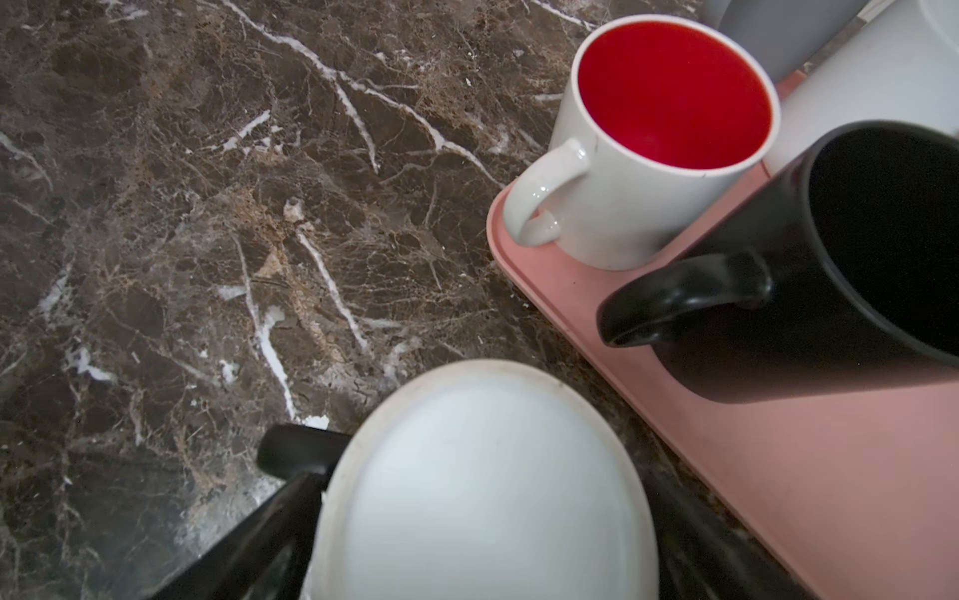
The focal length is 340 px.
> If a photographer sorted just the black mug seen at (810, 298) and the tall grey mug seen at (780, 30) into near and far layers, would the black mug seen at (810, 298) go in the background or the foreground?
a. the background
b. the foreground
b. the foreground
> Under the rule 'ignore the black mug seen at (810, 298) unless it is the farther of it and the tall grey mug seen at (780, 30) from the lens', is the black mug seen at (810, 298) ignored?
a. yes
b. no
a. yes
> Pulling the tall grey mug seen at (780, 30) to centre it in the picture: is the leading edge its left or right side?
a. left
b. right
a. left
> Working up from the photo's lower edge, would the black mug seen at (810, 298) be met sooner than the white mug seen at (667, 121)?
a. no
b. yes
b. yes
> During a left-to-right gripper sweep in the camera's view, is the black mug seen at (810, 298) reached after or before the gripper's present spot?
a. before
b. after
b. after
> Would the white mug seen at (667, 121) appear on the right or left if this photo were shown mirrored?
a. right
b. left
b. left
